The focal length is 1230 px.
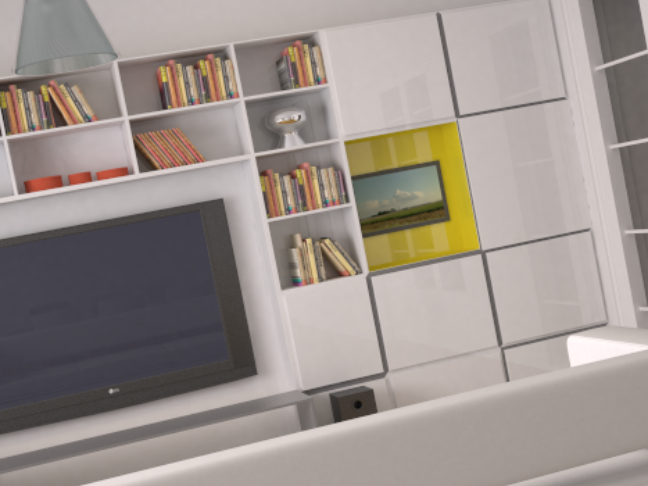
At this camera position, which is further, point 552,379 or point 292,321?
point 292,321

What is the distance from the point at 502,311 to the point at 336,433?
4.30m

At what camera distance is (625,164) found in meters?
7.45

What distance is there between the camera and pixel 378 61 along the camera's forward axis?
7.32 metres

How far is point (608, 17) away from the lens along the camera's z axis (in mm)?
7511

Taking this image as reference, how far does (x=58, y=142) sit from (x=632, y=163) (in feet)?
11.3

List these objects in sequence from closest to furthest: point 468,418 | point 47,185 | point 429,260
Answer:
point 468,418
point 47,185
point 429,260

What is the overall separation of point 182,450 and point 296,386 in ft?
2.59

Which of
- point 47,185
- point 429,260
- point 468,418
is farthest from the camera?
point 429,260

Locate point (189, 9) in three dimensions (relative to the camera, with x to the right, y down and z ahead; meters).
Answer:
(-0.81, -1.41, 7.45)

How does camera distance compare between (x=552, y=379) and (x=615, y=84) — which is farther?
(x=615, y=84)

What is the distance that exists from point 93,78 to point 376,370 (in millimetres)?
2376

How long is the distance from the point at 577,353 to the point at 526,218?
11.0 ft

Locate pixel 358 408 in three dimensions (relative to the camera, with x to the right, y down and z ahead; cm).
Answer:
(20, 93, 692)

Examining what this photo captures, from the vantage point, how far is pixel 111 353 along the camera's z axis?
7150mm

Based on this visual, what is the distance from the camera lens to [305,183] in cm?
728

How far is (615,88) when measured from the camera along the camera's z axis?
7440mm

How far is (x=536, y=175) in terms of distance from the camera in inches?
297

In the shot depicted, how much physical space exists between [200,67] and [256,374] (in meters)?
1.83

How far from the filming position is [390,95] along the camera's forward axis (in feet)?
24.1

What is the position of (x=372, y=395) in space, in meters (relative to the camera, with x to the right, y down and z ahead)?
(0.28, 0.86, 6.93)

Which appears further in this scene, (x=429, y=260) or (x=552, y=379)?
(x=429, y=260)

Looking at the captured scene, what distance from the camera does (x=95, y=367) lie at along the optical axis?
7130 mm
